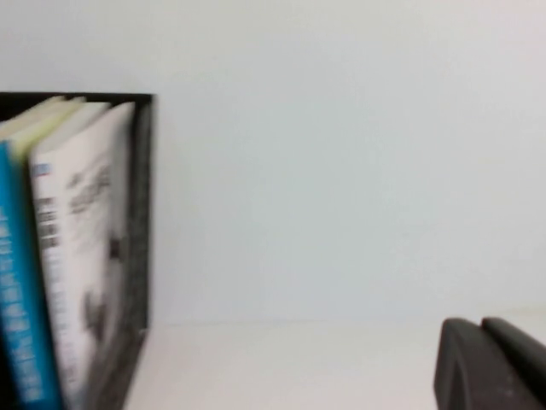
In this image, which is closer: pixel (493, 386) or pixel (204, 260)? Going with pixel (493, 386).
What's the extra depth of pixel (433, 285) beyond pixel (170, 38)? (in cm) About 11.1 centimetres further away.
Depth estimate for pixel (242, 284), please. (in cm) Close to 56.9 centimetres.
